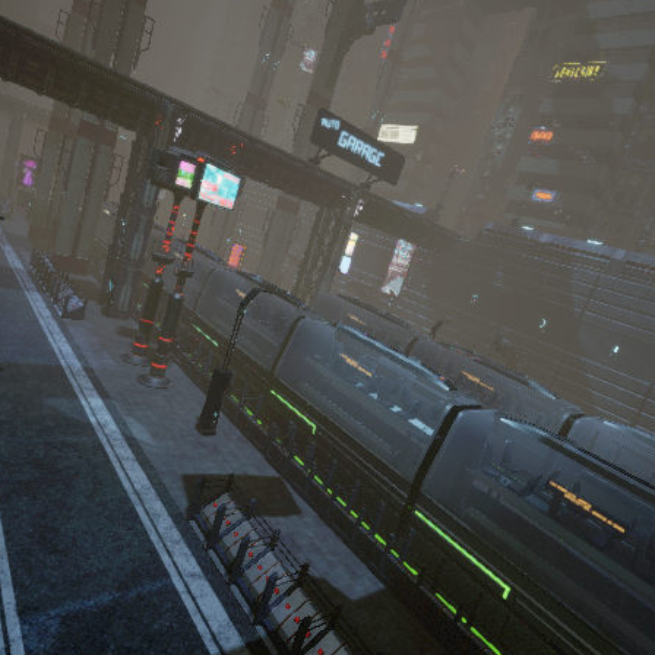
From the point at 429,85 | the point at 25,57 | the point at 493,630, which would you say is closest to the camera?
the point at 493,630

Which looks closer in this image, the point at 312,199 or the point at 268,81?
the point at 312,199

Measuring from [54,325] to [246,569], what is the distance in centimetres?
1782

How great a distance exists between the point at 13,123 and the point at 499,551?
78.6 m

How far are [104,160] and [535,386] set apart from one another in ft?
101

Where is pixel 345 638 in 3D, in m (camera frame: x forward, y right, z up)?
(10.12, 0.42, -6.89)

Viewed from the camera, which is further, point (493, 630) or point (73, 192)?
point (73, 192)

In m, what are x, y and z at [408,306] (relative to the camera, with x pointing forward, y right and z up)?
(45.59, 8.06, 2.01)

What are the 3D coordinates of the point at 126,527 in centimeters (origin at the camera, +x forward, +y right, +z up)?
(1152, -486, -488)

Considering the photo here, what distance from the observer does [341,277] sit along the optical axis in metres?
53.5

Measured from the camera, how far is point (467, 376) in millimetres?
20451

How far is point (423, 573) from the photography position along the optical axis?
11.3 meters

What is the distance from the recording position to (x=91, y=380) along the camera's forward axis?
61.4 ft

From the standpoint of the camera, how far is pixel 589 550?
33.1ft

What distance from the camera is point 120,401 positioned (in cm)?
1778

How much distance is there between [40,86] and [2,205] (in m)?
30.3

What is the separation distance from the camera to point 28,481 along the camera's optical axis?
12086 mm

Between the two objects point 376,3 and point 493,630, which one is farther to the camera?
point 376,3

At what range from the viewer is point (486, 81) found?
6559 centimetres

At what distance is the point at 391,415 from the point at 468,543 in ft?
14.3

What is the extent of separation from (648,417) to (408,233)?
21830mm

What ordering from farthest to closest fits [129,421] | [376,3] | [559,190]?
[559,190]
[376,3]
[129,421]

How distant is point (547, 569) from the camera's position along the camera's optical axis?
35.1 ft
